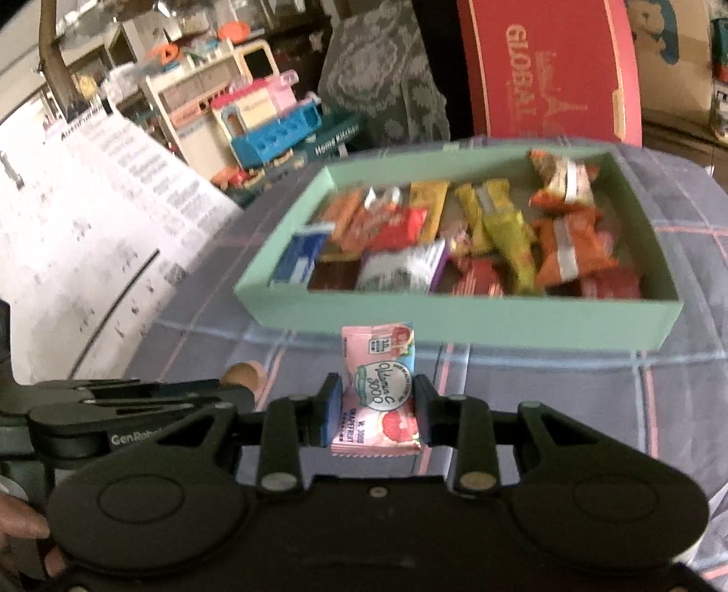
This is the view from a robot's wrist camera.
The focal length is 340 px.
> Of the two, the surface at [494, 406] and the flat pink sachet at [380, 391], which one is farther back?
The surface at [494, 406].
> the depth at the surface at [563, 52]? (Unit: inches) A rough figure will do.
16 inches.
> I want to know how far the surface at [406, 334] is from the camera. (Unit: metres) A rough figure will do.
0.15 metres.
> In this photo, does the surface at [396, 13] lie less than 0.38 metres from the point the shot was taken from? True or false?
False.
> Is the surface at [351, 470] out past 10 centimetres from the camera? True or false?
True.
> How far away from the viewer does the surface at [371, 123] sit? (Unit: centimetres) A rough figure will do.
103 centimetres.
